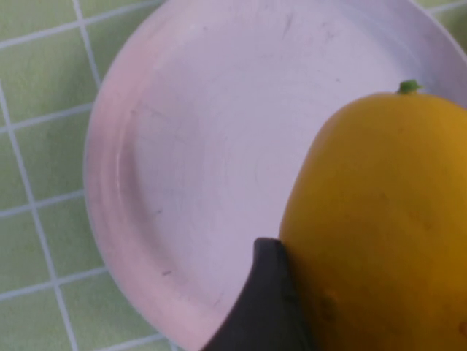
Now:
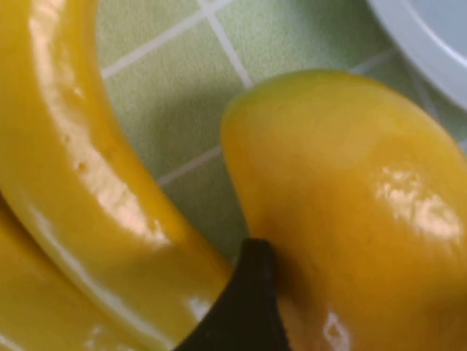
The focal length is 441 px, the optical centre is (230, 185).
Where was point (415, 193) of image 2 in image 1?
out of view
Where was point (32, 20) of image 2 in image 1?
out of view
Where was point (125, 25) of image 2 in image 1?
out of view
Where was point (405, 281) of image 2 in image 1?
out of view
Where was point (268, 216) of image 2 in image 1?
out of view
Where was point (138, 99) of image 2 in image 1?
out of view
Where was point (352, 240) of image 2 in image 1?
out of view
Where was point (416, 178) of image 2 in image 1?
out of view
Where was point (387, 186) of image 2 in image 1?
out of view
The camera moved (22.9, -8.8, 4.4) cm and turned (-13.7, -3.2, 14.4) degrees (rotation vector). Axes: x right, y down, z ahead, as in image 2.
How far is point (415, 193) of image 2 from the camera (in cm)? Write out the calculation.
Same point in image 1: out of view, so can't triangulate
Depth by eye ≈ 9.6 cm
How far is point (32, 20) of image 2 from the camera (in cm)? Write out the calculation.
Same point in image 1: out of view, so can't triangulate
Depth by eye ≈ 10.2 cm
